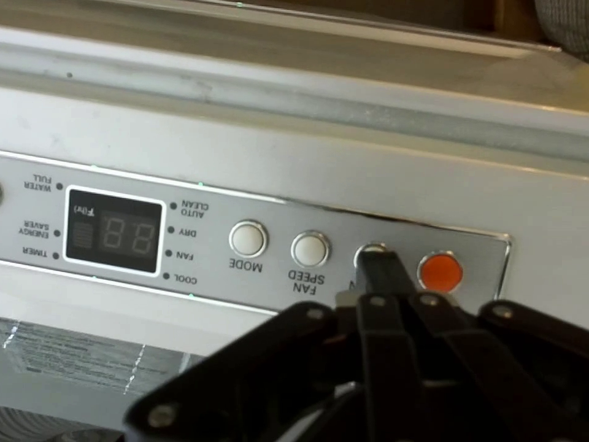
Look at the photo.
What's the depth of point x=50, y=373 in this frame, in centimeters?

roughly 26.2 cm

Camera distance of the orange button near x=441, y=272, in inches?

roughly 7.0 in

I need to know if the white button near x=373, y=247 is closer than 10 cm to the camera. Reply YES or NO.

NO

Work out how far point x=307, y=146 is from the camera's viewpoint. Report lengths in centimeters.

roughly 17.6 cm

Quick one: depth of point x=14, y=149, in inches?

roughly 7.4 in

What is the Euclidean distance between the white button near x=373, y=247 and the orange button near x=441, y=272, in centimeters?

roughly 2.9 cm

